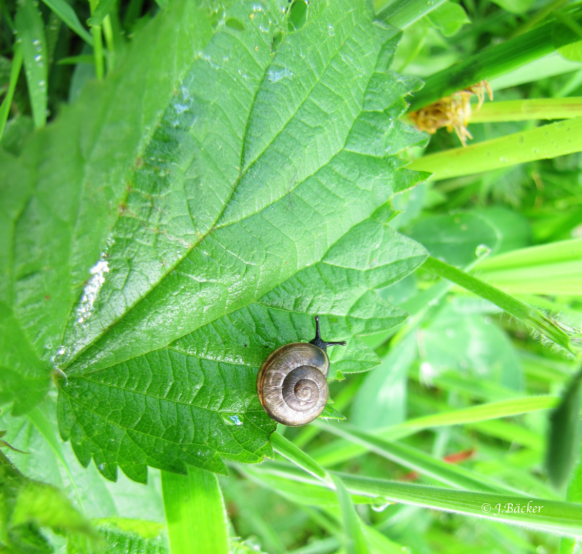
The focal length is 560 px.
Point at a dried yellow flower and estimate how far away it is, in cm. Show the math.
Location: (451, 112)
Edges: (418, 128), (492, 91)
Span in pixels = √((492 − 418)² + (128 − 91)²) = 83 px
Real span ≈ 1.6 cm
Depth = focal length × real span ÷ span in pixels = 560 × 1.6 ÷ 83 = 10.8 cm
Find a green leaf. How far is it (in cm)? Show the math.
Location: (470, 344)
Edges: (428, 321), (522, 379)
Span in pixels = √((522 − 428)² + (379 − 321)²) = 110 px
Real span ≈ 3.0 cm
Depth = focal length × real span ÷ span in pixels = 560 × 3.0 ÷ 110 = 15.3 cm
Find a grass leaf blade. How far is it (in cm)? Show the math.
Location: (502, 301)
Edges: (427, 259), (569, 340)
Span in pixels = √((569 − 427)² + (340 − 259)²) = 163 px
Real span ≈ 2.8 cm
Depth = focal length × real span ÷ span in pixels = 560 × 2.8 ÷ 163 = 9.6 cm
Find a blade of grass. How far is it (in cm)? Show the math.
Location: (435, 420)
Edges: (311, 454), (556, 396)
Span in pixels = √((556 − 311)² + (454 − 396)²) = 252 px
Real span ≈ 5.2 cm
Depth = focal length × real span ÷ span in pixels = 560 × 5.2 ÷ 252 = 11.6 cm
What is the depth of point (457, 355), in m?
0.151
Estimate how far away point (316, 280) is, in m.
0.094
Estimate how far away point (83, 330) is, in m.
0.087
